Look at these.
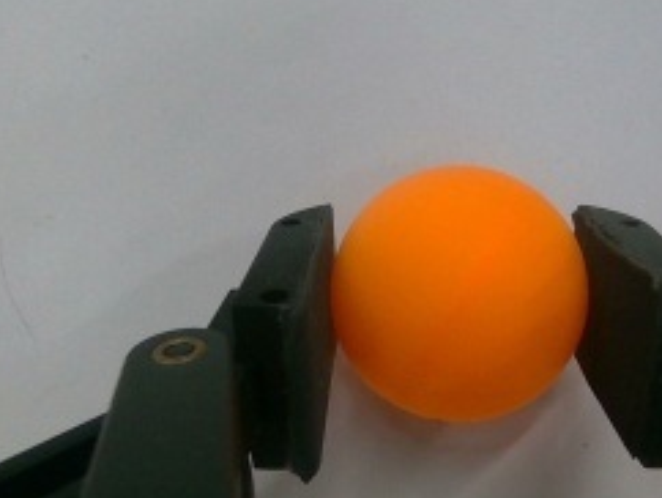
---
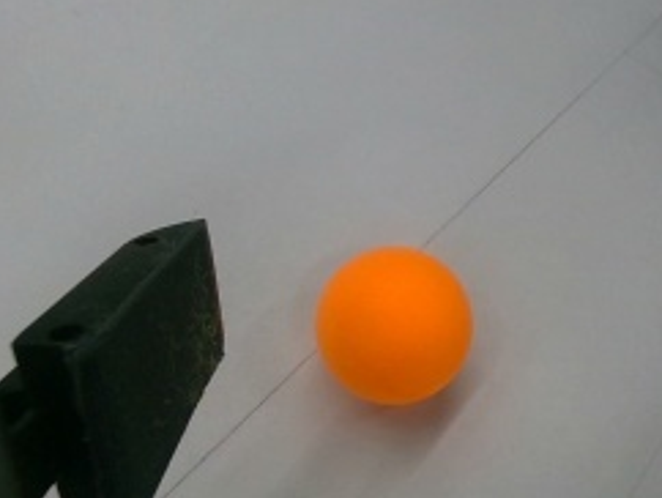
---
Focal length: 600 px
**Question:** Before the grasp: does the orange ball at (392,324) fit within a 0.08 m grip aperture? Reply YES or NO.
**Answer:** YES

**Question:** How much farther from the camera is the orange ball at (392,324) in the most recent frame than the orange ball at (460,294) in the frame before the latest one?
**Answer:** 0.053 m

